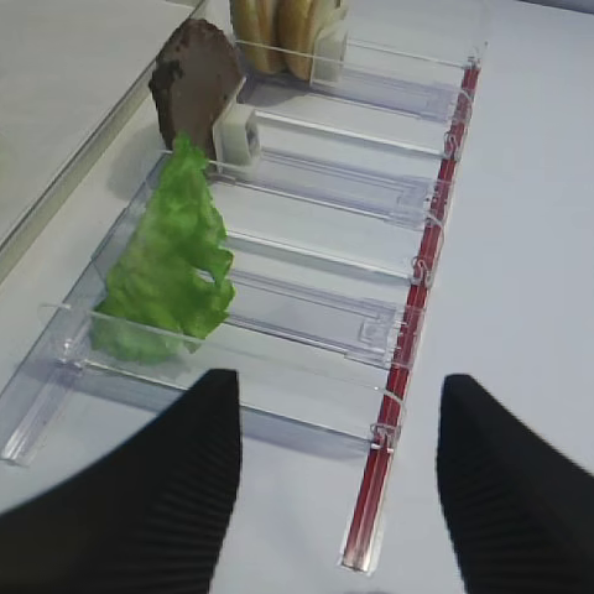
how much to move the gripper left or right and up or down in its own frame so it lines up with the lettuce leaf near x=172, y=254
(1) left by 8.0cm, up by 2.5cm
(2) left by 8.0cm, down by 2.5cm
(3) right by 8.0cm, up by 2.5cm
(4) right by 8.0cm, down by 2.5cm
2

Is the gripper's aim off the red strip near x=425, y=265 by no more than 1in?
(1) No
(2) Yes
1

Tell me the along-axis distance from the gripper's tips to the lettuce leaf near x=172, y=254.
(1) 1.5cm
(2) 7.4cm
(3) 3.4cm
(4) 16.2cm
4

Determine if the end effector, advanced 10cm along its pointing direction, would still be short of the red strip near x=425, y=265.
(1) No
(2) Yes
2

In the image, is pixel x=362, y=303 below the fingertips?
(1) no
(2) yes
1

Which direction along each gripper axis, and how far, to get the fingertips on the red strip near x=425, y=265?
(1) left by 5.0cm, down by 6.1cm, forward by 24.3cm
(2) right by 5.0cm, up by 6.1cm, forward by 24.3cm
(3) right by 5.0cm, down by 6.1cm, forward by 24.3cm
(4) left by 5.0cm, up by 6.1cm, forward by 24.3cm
3

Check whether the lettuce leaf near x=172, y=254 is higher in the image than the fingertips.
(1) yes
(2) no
1

